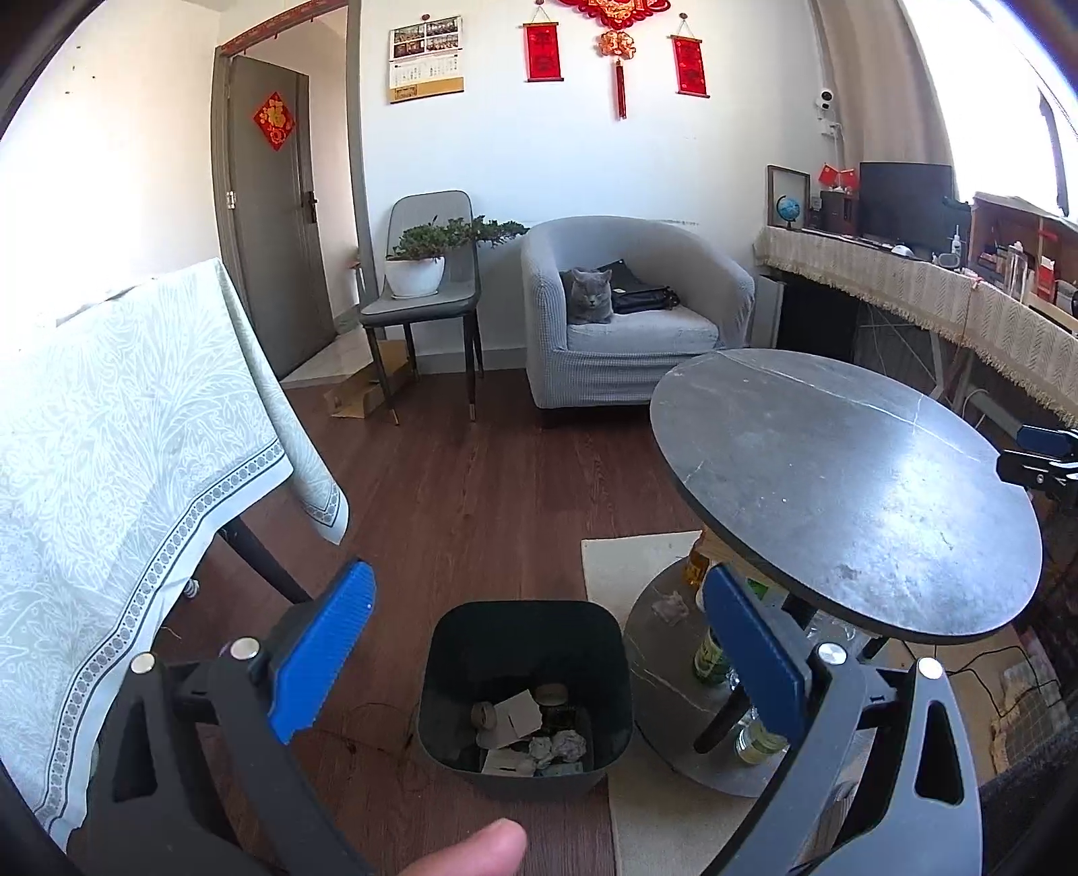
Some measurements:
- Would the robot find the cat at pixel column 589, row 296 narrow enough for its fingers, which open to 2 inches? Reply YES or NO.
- NO.
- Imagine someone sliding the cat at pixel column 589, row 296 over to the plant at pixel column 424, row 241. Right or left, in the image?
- Left.
